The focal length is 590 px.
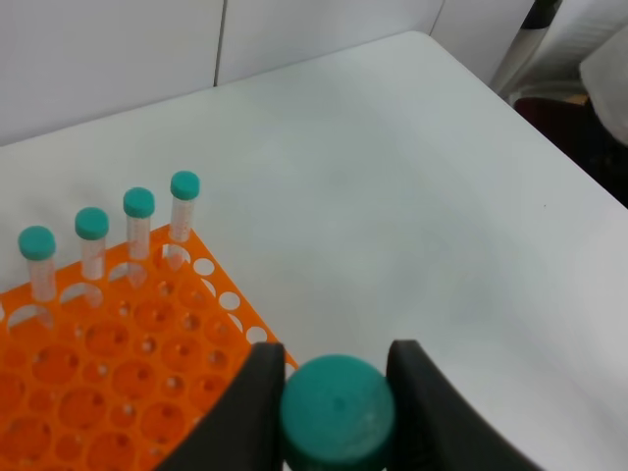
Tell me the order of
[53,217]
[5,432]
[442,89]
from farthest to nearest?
1. [442,89]
2. [53,217]
3. [5,432]

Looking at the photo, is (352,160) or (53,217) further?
(352,160)

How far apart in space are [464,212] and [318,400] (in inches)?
20.93

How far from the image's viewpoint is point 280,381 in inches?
4.26

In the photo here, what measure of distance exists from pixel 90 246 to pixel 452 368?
29.5cm

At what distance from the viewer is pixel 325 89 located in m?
0.676

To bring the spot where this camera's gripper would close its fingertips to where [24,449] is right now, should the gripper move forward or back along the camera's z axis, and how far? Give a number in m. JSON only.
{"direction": "forward", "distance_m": 0.232}

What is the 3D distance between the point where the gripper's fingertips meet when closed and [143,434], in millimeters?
299

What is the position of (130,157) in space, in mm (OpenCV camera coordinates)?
(-168, -71, 535)

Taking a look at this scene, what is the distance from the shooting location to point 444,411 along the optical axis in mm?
92

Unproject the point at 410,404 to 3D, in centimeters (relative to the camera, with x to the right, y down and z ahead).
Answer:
(1.5, 2.7, 9.8)

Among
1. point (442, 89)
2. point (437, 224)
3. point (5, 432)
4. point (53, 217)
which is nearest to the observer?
point (5, 432)

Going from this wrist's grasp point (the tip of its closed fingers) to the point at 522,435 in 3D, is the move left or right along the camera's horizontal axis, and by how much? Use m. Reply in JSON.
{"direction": "right", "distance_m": 0.154}

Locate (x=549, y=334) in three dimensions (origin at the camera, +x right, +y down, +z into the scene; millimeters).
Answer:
(205, 86, 536)

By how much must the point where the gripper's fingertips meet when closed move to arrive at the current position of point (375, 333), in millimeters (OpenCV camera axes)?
(43, 49, 368)

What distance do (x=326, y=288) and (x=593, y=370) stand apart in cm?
24.4

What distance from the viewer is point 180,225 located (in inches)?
17.39

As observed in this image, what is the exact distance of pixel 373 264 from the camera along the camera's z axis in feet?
1.762

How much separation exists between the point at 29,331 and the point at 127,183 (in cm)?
16.2

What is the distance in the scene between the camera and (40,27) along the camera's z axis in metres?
0.453

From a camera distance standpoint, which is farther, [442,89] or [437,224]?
[442,89]

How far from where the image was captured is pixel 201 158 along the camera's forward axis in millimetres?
560

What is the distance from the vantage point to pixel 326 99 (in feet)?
2.181

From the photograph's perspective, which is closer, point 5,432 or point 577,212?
point 5,432

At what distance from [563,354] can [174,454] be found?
0.507 meters

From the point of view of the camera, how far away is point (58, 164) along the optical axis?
50.9 centimetres

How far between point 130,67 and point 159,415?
0.311 m
